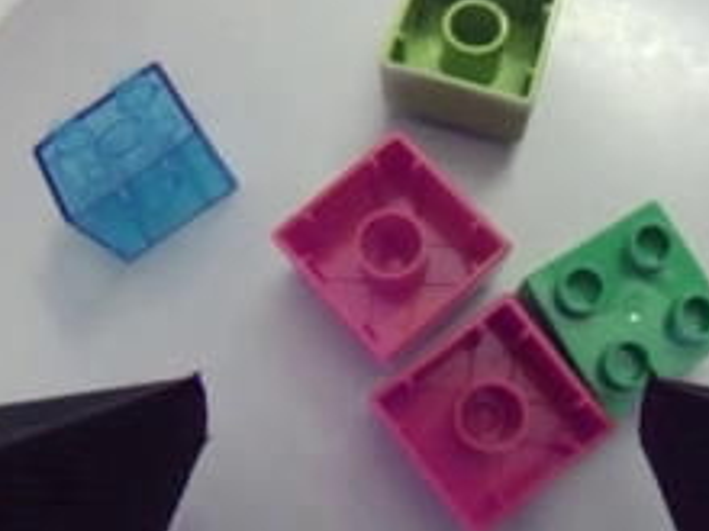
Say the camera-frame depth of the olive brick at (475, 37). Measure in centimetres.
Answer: 14.9 centimetres
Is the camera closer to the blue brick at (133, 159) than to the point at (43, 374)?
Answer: yes
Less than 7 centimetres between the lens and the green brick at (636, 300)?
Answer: no
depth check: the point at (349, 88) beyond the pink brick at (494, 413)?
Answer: yes
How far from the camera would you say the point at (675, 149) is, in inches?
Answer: 6.1 inches
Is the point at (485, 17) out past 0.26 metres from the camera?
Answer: no
